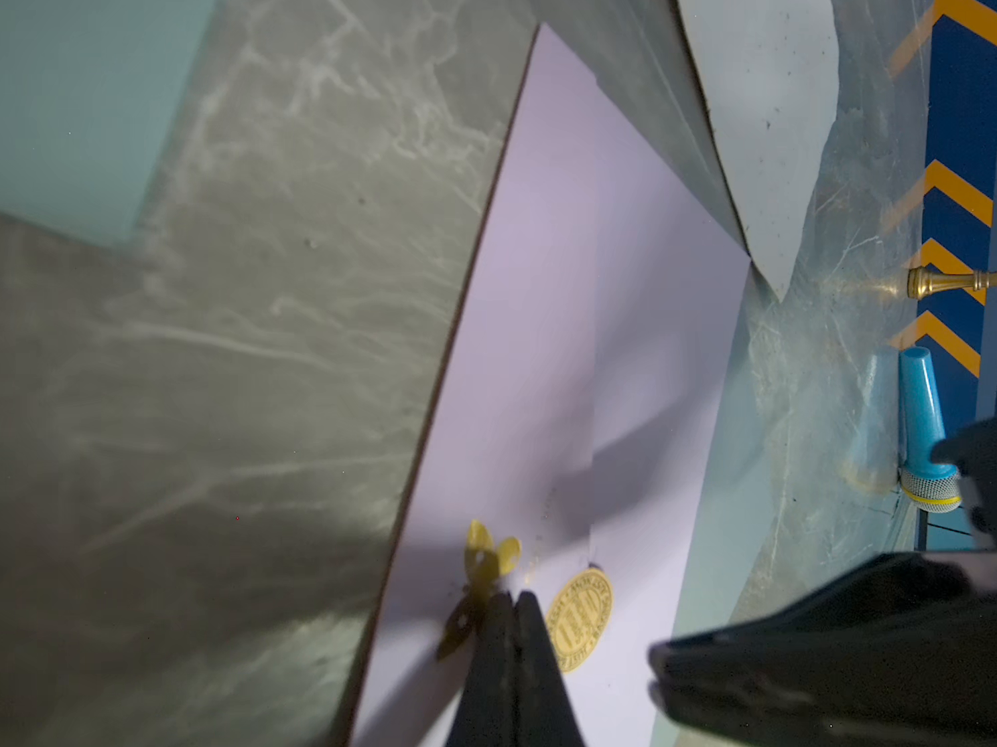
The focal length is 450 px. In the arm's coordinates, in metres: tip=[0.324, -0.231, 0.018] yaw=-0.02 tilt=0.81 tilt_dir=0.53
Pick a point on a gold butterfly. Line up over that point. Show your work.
Gold butterfly: pixel (484, 557)
Spot straight below the gripper: (503, 606)
Gap right in the picture ≈ -0.005 m
Gap up in the picture ≈ 0.013 m
Picture right, in the arm's axes = (cos(yaw), sin(yaw)) = (cos(-0.02), sin(-0.02)) = (1.000, -0.020)
Picture up, in the arm's axes = (-sin(yaw), cos(yaw)) = (0.020, 1.000)
Move = gap right · picture right + gap up · picture up = -0.005 · (1.000, -0.020) + 0.013 · (0.020, 1.000) = (-0.005, 0.013) m
Goal = tip + move = (0.324, -0.231) + (-0.005, 0.013) = (0.319, -0.218) m
Length of the move = √((-0.005)² + 0.013²) = 0.014 m
Lined up already (within 0.02 m)? 0.014 < 0.02, so yes
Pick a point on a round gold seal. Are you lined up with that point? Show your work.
Round gold seal: pixel (578, 621)
Spot straight below the gripper: (503, 606)
Gap right in the picture ≈ 0.026 m
Gap up in the picture ≈ -0.014 m
Picture right, in the arm's axes = (cos(yaw), sin(yaw)) = (cos(-0.02), sin(-0.02)) = (1.000, -0.020)
Picture up, in the arm's axes = (-sin(yaw), cos(yaw)) = (0.020, 1.000)
Move = gap right · picture right + gap up · picture up = 0.026 · (1.000, -0.020) + (-0.014) · (0.020, 1.000) = (0.026, -0.015) m
Goal = tip + move = (0.324, -0.231) + (0.026, -0.015) = (0.350, -0.246) m
Length of the move = √(0.026² + (-0.015)²) = 0.030 m
Lined up (within 0.02 m)? 0.030 ≥ 0.02, so no
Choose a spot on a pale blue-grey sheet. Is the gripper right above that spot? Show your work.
Pale blue-grey sheet: pixel (716, 468)
Spot straight below the gripper: (503, 606)
Gap right in the picture ≈ 0.105 m
Gap up in the picture ≈ 0.007 m
Picture right, in the arm's axes = (cos(yaw), sin(yaw)) = (cos(-0.02), sin(-0.02)) = (1.000, -0.020)
Picture up, in the arm's axes = (-sin(yaw), cos(yaw)) = (0.020, 1.000)
Move = gap right · picture right + gap up · picture up = 0.105 · (1.000, -0.020) + 0.007 · (0.020, 1.000) = (0.105, 0.005) m
Goal = tip + move = (0.324, -0.231) + (0.105, 0.005) = (0.429, -0.226) m
Length of the move = √(0.105² + 0.005²) = 0.105 m
Lined up (within 0.02 m)? 0.105 ≥ 0.02, so no
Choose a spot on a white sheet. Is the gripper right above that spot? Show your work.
White sheet: pixel (772, 106)
Spot straight below the gripper: (503, 606)
Gap right in the picture ≈ 0.142 m
Gap up in the picture ≈ 0.139 m
Picture right, in the arm's axes = (cos(yaw), sin(yaw)) = (cos(-0.02), sin(-0.02)) = (1.000, -0.020)
Picture up, in the arm's axes = (-sin(yaw), cos(yaw)) = (0.020, 1.000)
Move = gap right · picture right + gap up · picture up = 0.142 · (1.000, -0.020) + 0.139 · (0.020, 1.000) = (0.145, 0.136) m
Goal = tip + move = (0.324, -0.231) + (0.145, 0.136) = (0.469, -0.095) m
Length of the move = √(0.145² + 0.136²) = 0.199 m
Lined up (within 0.02 m)? 0.199 ≥ 0.02, so no
